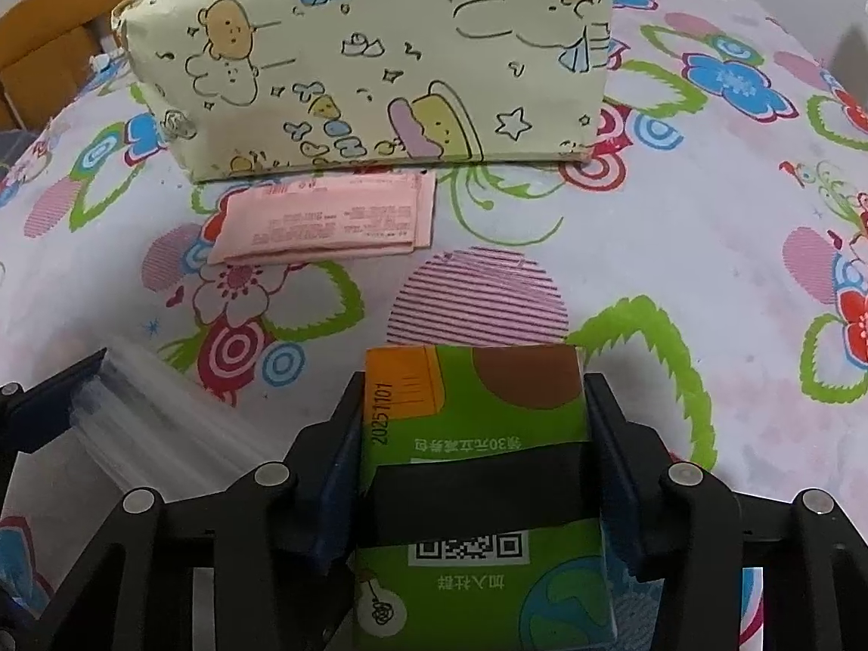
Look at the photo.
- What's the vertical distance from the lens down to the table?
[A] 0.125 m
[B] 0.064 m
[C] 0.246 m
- A
